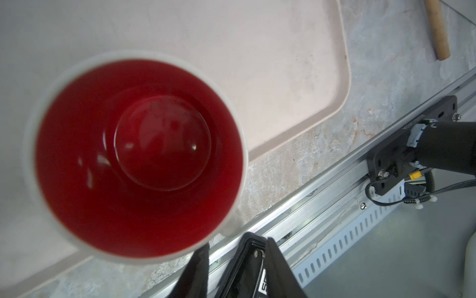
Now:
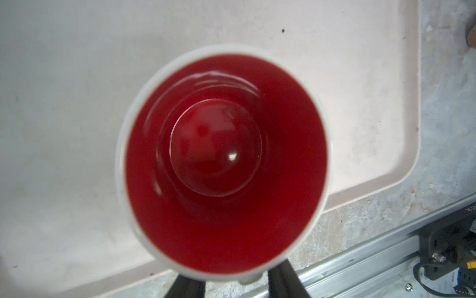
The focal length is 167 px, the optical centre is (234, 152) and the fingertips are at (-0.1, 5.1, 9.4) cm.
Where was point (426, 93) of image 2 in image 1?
[352, 22]
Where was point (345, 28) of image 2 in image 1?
out of view
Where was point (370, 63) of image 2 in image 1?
out of view
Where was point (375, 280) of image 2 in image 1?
[335, 207]
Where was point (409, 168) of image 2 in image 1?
[345, 96]
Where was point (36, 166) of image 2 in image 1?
out of view
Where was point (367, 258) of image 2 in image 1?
[324, 189]
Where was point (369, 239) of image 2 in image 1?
[322, 171]
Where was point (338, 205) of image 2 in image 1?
[282, 143]
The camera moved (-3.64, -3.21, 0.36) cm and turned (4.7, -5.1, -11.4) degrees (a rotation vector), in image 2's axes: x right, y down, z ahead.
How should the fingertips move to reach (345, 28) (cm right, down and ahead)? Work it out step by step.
Same point in image 1: out of view, so can't triangulate
Depth by eye ≈ 15.1 cm
Right of the camera ≈ 10.0 cm
Down from the camera ≈ -10.5 cm
From the fingertips = (right, down, depth) − fingertips = (10.0, -10.5, 15.1) − (-0.1, 5.1, 9.4) = (10.1, -15.6, 5.7) cm
Between the fingers? no
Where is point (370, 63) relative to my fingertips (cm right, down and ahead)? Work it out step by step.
Same point in image 1: out of view, so can't triangulate
Depth by eye ≈ 16.1 cm
Right of the camera ≈ 13.1 cm
Down from the camera ≈ -8.0 cm
From the fingertips = (right, down, depth) − fingertips = (13.1, -8.0, 16.1) − (-0.1, 5.1, 9.4) = (13.2, -13.1, 6.7) cm
Between the fingers? no
